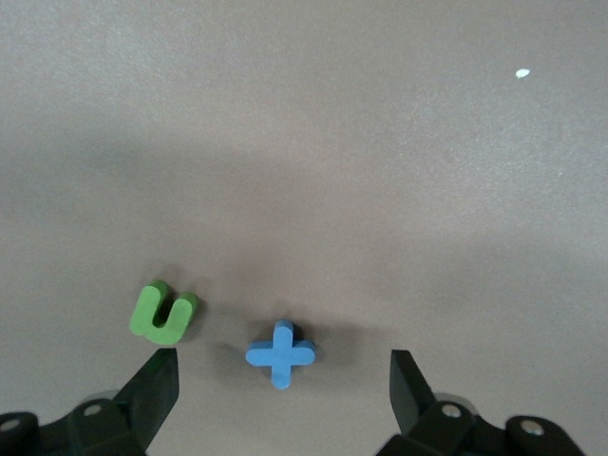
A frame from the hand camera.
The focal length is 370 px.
fingertips to the blue letter seen at column 280, row 353: 1.1 centimeters
